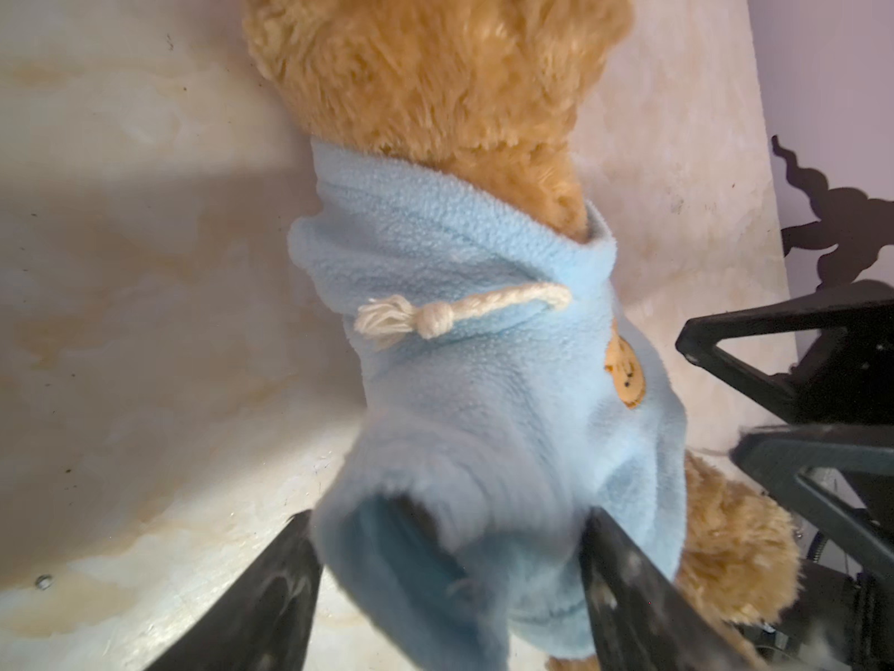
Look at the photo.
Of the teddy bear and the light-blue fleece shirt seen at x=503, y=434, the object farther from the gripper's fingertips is the teddy bear.
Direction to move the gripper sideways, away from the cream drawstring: right.
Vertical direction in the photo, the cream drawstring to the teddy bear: up.
